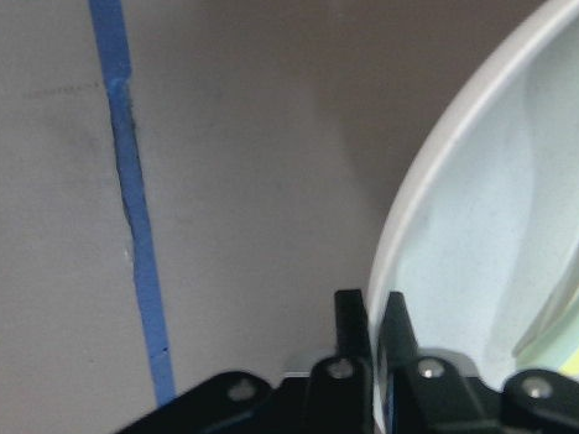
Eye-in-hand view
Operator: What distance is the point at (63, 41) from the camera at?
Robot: About 0.194 meters from the camera.
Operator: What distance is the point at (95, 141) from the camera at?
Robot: About 0.216 meters from the camera.
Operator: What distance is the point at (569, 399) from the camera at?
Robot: About 0.100 meters from the camera.
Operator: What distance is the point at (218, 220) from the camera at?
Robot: About 0.245 meters from the camera.
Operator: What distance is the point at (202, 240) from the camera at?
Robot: About 0.249 meters from the camera.
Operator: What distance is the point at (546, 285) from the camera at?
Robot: About 0.182 meters from the camera.
